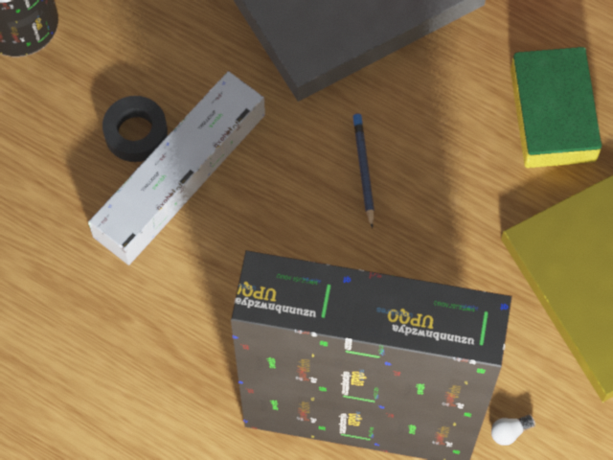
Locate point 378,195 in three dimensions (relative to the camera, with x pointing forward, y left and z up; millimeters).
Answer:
(1557, -64, 31)

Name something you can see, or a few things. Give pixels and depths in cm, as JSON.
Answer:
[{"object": "sponge", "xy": [556, 106], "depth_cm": 155.2}, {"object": "box", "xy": [177, 168], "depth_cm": 152.6}]

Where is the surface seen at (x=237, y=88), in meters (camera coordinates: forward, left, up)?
(1.554, 0.061, 0.125)

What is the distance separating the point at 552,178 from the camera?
1562 mm

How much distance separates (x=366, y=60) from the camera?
1593mm

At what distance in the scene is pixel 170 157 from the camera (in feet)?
5.018

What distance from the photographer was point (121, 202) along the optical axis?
151.4 cm

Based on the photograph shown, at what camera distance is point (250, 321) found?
3.995 ft

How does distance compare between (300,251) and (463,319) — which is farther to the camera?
(300,251)

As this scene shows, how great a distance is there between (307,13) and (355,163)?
0.144 meters

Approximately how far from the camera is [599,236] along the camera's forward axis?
4.982ft

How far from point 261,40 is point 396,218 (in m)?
0.210

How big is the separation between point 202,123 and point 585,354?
38.7cm

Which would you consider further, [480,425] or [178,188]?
[178,188]

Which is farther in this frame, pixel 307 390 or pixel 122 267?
pixel 122 267

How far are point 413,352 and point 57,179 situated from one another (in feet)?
1.565

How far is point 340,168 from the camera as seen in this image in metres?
1.567

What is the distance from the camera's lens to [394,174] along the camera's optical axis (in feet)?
5.131
